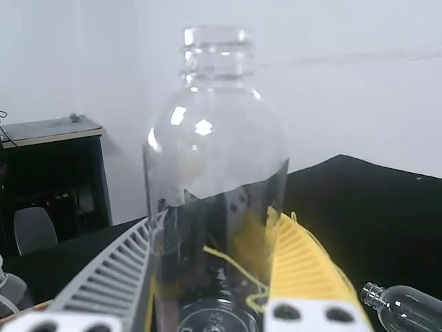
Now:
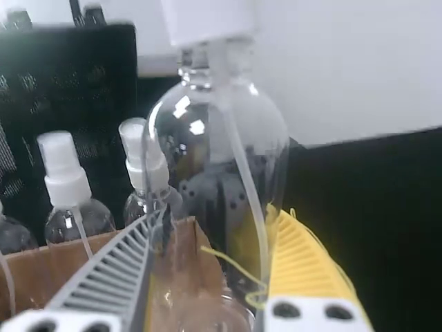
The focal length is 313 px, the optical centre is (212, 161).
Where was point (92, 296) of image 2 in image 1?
on the gripper
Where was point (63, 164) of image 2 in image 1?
out of view
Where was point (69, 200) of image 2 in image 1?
out of view
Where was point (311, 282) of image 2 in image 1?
on the gripper
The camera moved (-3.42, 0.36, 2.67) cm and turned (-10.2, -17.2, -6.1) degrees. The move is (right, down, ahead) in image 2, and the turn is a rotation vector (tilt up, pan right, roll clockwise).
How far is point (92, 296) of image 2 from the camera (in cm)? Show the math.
Match in image 1: it moves with the camera, so can't triangulate
Depth by eye: about 8.2 cm
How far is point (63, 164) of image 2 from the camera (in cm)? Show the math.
Match in image 1: out of view, so can't triangulate
Depth by eye: about 17.4 cm
